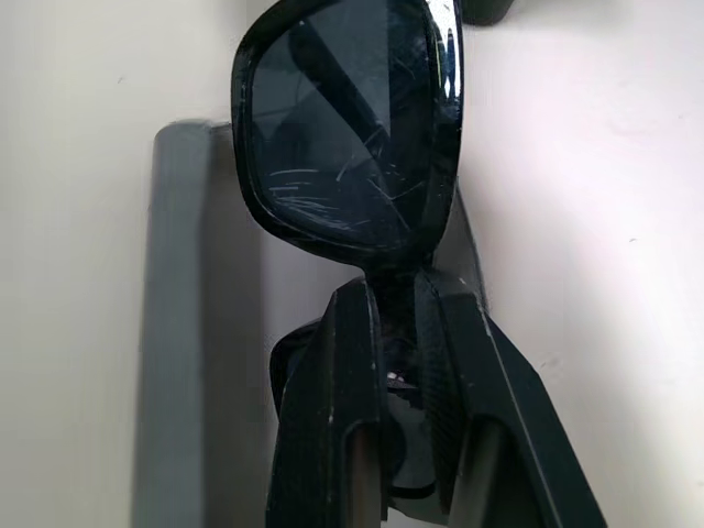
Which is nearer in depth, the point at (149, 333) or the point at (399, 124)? point at (399, 124)
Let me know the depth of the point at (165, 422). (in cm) 12.3
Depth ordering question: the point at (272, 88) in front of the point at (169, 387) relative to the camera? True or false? true
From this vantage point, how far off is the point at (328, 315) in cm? 8.0
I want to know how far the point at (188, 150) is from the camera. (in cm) 16.6
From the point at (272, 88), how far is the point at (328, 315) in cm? 5.3
